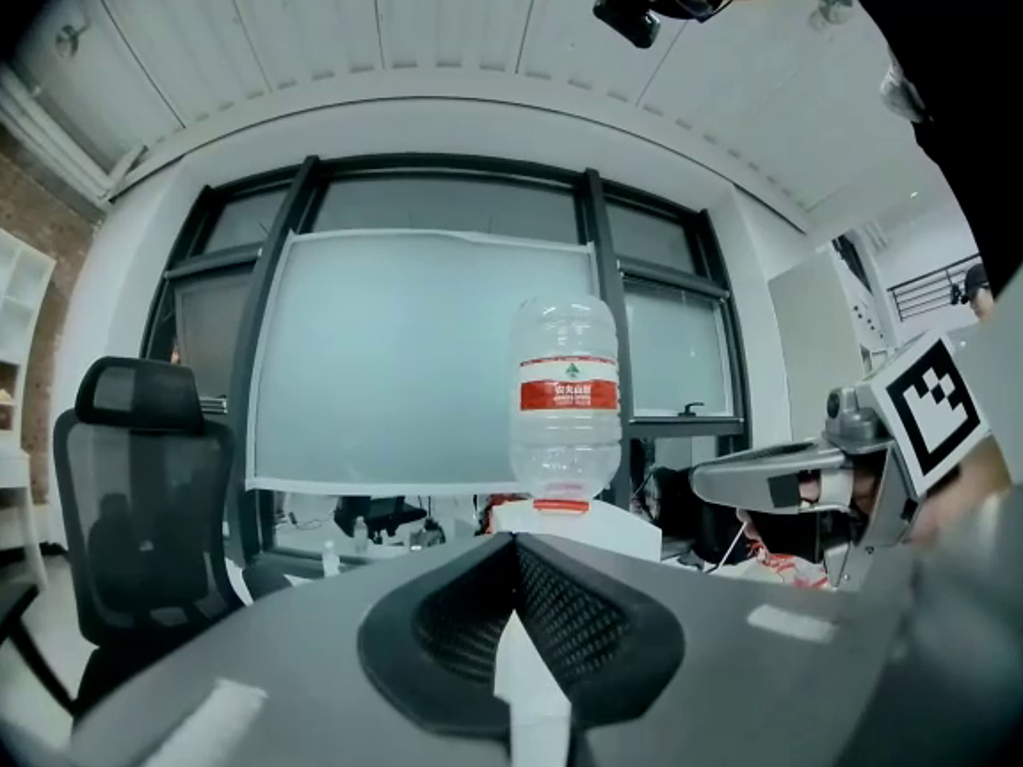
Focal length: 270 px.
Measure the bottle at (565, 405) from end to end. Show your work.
Physical span: about 40.3 cm
Endpoints: (565, 301), (565, 509)
Apparent span = 509 - 301 = 208 px
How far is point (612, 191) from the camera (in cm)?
133.1
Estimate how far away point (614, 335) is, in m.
0.538
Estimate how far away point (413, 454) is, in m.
1.021
